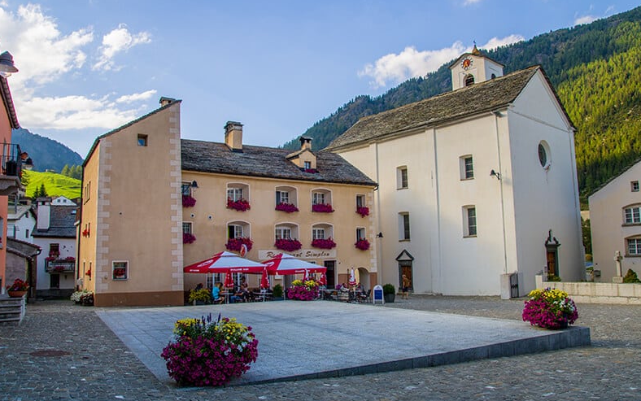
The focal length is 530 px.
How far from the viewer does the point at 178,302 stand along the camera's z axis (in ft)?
79.6

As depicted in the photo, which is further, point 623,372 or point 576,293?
point 576,293

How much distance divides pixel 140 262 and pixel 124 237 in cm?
131

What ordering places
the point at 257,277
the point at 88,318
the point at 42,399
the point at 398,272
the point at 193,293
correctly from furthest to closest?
the point at 398,272 > the point at 257,277 > the point at 193,293 > the point at 88,318 > the point at 42,399

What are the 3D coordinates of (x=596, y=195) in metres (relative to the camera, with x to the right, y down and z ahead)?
(19.26, -0.34, 37.19)

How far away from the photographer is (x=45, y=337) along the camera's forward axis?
41.8 ft

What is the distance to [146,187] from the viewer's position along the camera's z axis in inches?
958

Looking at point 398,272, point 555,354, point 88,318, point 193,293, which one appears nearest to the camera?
point 555,354

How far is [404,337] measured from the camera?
12.1 metres

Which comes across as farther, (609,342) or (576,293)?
(576,293)

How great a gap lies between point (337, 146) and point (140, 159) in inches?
756

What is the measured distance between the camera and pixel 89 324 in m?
15.6

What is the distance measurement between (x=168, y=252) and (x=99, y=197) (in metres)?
3.86

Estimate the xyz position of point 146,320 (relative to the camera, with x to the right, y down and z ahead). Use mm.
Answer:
(-5263, 3631, 16081)

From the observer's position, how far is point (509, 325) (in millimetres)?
13799

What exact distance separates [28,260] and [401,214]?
2440cm

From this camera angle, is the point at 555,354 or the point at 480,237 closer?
the point at 555,354

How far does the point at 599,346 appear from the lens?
40.4 ft

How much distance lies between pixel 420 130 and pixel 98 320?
23.8 meters

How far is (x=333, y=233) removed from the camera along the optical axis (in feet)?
101

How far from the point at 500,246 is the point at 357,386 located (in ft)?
78.7

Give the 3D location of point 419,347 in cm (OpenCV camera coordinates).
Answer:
(197, 293, 1060)

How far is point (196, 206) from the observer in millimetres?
26328
